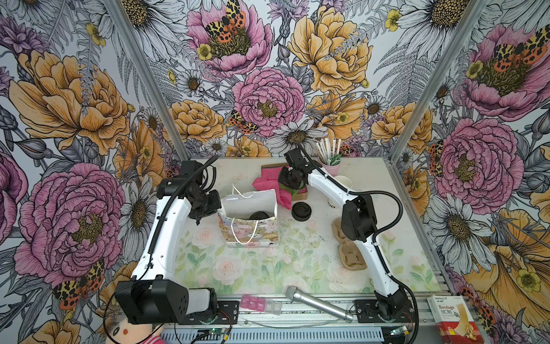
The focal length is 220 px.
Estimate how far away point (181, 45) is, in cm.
82.8
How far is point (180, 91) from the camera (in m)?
0.966
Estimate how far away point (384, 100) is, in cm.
101.3
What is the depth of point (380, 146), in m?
1.221
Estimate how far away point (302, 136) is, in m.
1.165
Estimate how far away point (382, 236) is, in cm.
94.8
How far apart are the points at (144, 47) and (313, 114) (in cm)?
74.2
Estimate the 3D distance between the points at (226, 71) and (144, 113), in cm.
38.0
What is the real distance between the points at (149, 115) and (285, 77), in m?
0.604
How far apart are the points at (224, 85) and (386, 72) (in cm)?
69.2
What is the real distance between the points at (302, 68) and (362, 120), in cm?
40.4
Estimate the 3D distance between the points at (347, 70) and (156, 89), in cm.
81.2
